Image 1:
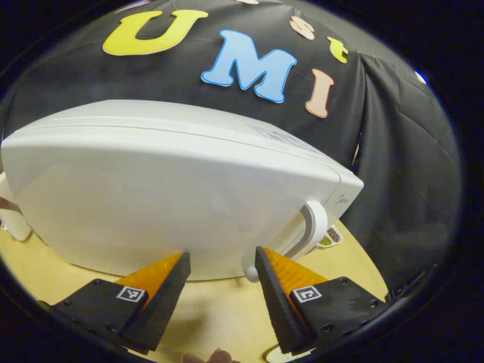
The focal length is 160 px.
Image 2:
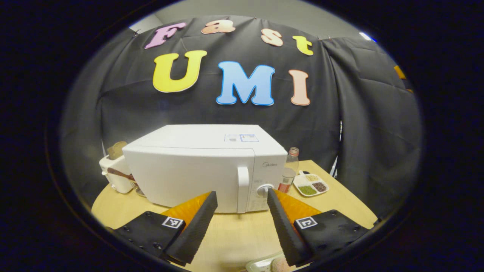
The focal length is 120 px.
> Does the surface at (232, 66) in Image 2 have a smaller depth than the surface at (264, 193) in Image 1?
Nope.
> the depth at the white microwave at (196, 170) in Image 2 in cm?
24.0
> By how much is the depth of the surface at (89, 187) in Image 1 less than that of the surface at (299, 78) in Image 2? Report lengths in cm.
68.3
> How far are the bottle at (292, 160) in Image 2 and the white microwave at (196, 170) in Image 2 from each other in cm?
27.2
